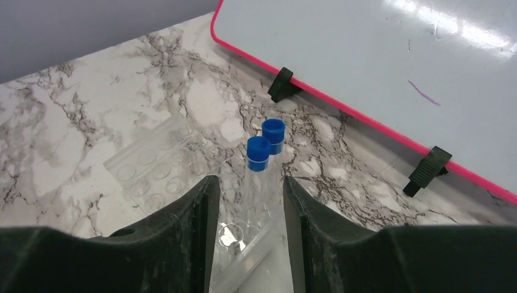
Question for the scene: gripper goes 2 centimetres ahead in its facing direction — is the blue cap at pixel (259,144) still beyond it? No.
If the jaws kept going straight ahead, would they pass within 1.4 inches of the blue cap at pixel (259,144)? Yes.
